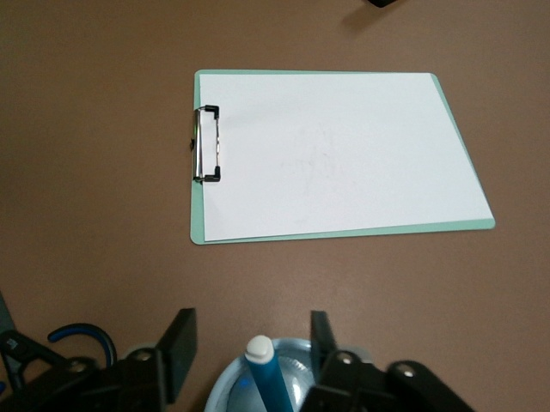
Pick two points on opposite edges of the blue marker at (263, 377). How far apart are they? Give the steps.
Real size ≈ 1.3 cm
Edges: (254, 381), (280, 371)
Apparent size = √((280 - 254)² + (381 - 371)²) = 28 px
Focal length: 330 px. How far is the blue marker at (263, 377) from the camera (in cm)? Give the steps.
Distance = focal length × real size / apparent size = 330 × 1.3 / 28 = 15.3 cm
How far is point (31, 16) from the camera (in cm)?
41.3
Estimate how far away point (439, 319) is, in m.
0.294
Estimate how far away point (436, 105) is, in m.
0.411
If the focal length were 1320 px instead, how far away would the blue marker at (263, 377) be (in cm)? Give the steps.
Distance = focal length × real size / apparent size = 1320 × 1.3 / 28 = 61.3 cm
